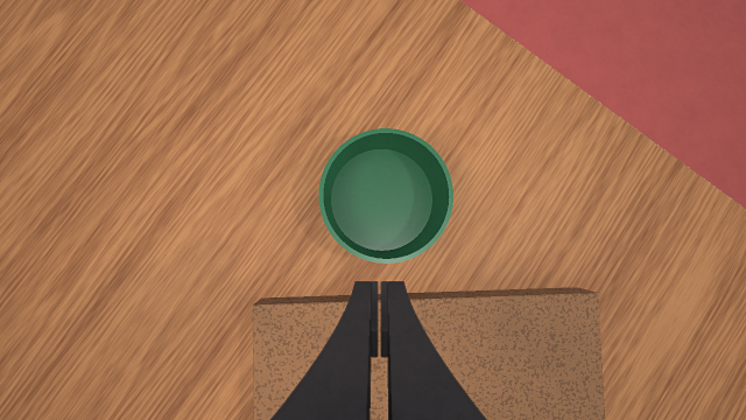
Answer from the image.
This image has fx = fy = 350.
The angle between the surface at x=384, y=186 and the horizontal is 0 degrees.
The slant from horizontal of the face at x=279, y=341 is 0 degrees.
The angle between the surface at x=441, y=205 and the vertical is 4 degrees.
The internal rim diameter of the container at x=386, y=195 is 8.6 centimeters.
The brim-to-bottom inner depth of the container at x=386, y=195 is 3.5 centimeters.
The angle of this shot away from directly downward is 5 degrees.
